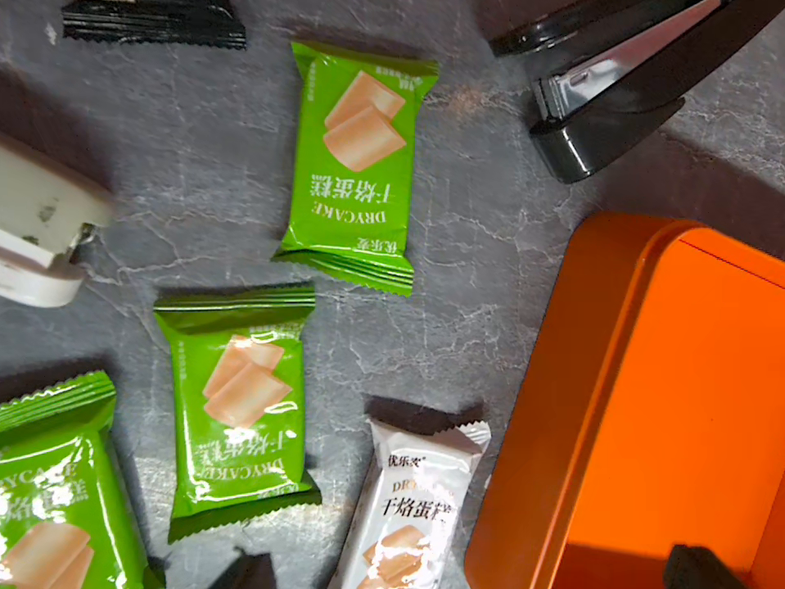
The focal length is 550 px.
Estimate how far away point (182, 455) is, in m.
0.20
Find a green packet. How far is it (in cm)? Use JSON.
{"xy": [45, 519], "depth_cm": 18.2}
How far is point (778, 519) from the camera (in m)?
0.32
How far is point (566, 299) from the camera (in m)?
0.24
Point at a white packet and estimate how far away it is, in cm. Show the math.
Location: (383, 584)
Edge pixels: (358, 505), (453, 532)
Span in pixels = sqrt((453 - 358)^2 + (532 - 505)^2) = 99 px
Actual span: about 4.3 cm
Distance = focal length * actual span / span in pixels = 550 * 4.3 / 99 = 23.9 cm
